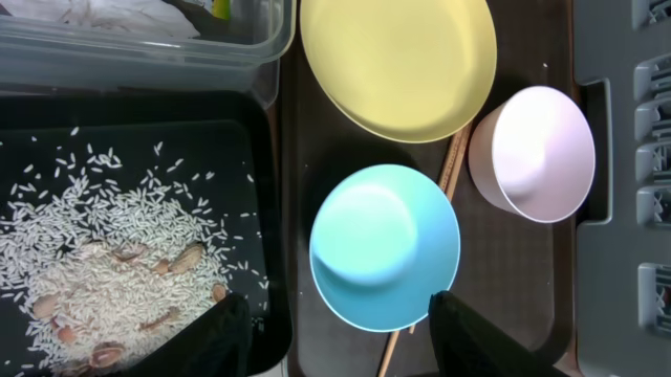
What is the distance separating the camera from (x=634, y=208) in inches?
12.42

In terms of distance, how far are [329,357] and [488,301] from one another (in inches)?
6.43

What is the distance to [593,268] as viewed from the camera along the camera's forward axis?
0.346 metres

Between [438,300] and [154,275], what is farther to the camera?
[154,275]

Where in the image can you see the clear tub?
[137, 52]

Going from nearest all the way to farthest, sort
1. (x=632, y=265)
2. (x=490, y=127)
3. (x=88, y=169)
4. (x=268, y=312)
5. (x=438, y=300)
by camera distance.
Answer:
1. (x=438, y=300)
2. (x=88, y=169)
3. (x=268, y=312)
4. (x=490, y=127)
5. (x=632, y=265)

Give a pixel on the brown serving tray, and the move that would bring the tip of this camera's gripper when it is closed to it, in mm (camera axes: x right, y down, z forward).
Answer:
(305,211), offset (-25, -16, 178)

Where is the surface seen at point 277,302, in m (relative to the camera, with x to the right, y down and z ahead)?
(-0.046, 0.085, 0.257)

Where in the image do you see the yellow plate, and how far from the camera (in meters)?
(398, 63), 0.302 meters

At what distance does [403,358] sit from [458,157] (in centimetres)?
18.8

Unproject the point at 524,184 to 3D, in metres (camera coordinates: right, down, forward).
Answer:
(0.185, -0.004, 0.336)

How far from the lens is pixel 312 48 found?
0.894 feet

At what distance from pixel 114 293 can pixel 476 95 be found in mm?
330

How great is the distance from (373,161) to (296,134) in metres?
0.071

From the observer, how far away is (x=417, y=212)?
0.286 meters

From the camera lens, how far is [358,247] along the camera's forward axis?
0.285 meters

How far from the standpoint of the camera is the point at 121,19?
0.217 metres

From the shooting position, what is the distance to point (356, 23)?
289 mm

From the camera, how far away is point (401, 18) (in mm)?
304

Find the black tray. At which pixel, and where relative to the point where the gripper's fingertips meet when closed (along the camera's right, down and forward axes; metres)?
(158, 137), offset (-0.126, -0.070, 0.145)

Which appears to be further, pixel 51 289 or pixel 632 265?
pixel 632 265
